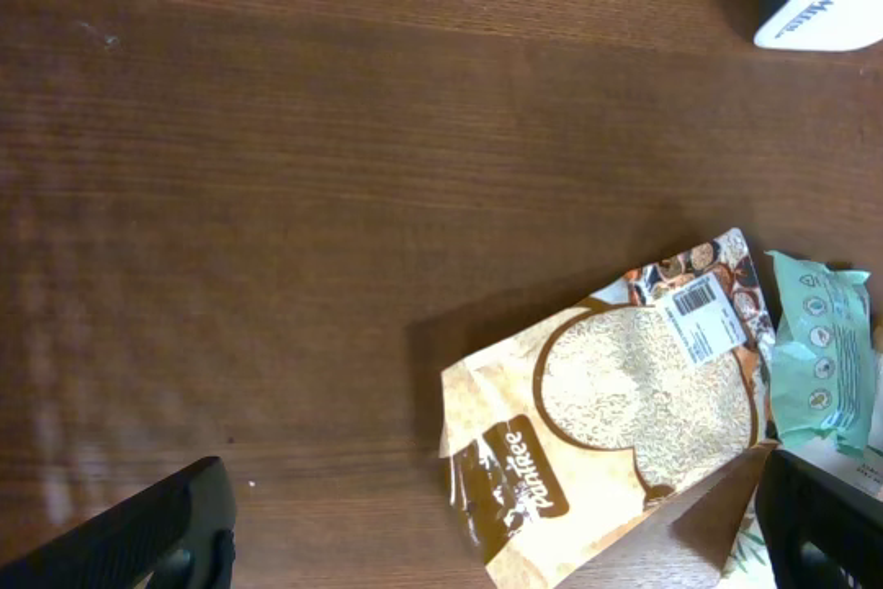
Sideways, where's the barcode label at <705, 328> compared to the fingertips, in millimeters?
130 millimetres right to line up with the barcode label at <705, 328>.
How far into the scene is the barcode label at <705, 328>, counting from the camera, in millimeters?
Its depth is about 332 millimetres.
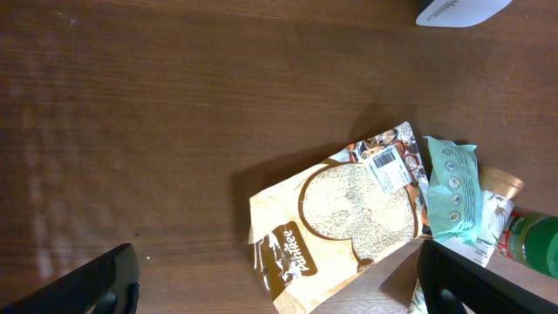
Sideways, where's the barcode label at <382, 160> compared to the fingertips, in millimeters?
120 millimetres right to line up with the barcode label at <382, 160>.
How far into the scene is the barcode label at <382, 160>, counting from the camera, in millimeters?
Its depth is about 333 millimetres.
